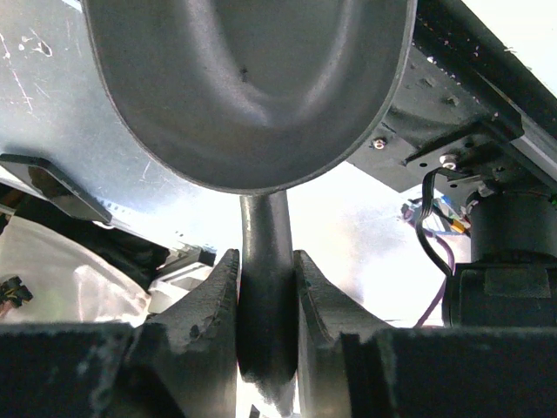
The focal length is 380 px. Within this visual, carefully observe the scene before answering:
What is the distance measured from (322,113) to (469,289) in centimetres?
22.0

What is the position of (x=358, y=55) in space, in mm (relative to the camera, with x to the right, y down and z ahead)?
(21, -40, 99)

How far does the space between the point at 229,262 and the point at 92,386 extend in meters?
0.089

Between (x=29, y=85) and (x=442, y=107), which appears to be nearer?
(x=442, y=107)

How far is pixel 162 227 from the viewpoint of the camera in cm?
60.3

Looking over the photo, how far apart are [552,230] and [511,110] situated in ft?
0.331

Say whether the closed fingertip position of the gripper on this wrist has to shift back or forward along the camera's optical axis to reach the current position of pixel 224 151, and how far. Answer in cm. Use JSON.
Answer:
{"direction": "back", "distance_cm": 3.8}

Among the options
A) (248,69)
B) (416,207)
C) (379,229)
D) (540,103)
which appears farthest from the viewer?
(379,229)

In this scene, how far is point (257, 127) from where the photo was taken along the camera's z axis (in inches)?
4.63

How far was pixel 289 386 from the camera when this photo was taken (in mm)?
113

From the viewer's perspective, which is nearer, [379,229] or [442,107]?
[442,107]

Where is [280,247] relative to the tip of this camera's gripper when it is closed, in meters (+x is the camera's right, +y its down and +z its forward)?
(0.005, -0.006, -0.035)

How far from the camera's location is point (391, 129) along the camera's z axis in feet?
0.952

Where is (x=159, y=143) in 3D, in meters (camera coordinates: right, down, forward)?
(-0.033, -0.018, 0.103)

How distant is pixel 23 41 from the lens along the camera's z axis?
0.287 metres

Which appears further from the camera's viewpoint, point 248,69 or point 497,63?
point 497,63

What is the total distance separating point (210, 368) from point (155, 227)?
1.877 feet

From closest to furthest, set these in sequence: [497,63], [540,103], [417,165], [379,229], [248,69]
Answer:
[248,69] → [497,63] → [540,103] → [417,165] → [379,229]

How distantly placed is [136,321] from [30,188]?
1.416ft

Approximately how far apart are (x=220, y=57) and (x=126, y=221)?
54.8 cm

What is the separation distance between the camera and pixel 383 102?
3.36 inches

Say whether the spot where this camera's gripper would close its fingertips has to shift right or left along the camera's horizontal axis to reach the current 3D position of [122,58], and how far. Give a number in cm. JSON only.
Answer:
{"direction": "left", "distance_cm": 3.7}

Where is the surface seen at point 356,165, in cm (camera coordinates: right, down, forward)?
(7.0, -3.9, 33.9)

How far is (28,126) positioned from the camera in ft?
1.325

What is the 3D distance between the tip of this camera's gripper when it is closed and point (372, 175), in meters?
0.222

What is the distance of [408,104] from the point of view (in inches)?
10.48

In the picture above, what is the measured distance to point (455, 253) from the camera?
0.453m
